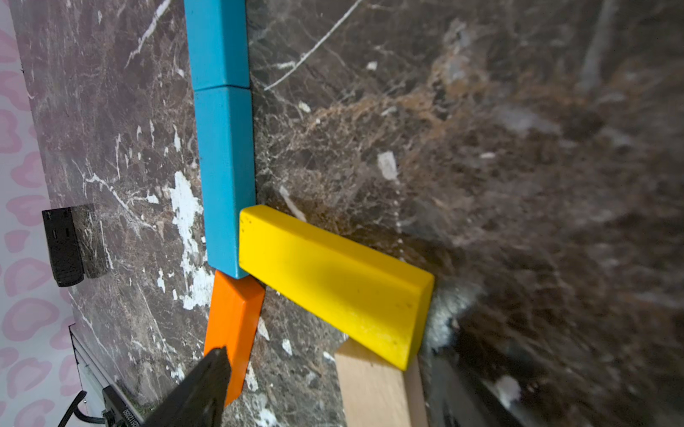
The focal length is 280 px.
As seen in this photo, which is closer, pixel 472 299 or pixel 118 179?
pixel 472 299

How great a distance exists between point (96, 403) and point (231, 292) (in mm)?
573

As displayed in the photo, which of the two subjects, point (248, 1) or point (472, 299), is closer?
point (472, 299)

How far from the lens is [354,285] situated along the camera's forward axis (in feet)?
0.342

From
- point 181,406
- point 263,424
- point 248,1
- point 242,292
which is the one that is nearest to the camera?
point 181,406

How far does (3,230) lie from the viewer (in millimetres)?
446

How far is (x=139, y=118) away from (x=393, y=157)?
213mm

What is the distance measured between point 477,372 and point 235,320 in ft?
0.387

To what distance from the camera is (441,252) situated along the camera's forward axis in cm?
10.0

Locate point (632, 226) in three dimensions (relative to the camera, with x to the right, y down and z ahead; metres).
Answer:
(0.070, 0.003, 0.072)

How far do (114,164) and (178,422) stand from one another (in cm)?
27.5

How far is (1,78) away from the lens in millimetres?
411

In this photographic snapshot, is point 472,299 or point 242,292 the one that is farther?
point 242,292

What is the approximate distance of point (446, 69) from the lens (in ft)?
0.287

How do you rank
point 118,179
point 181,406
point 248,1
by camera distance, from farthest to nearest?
point 118,179
point 248,1
point 181,406

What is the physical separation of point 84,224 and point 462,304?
459mm

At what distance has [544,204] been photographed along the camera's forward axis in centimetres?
8.1

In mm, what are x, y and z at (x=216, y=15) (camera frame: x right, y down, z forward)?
(-55, -81, 119)

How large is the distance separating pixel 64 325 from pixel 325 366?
0.667 m

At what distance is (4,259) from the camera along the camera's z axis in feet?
1.486

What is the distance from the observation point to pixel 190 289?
21.3cm

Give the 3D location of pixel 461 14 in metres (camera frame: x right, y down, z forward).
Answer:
(0.034, -0.054, 0.082)

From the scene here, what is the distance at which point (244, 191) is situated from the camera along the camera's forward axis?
14.1 cm
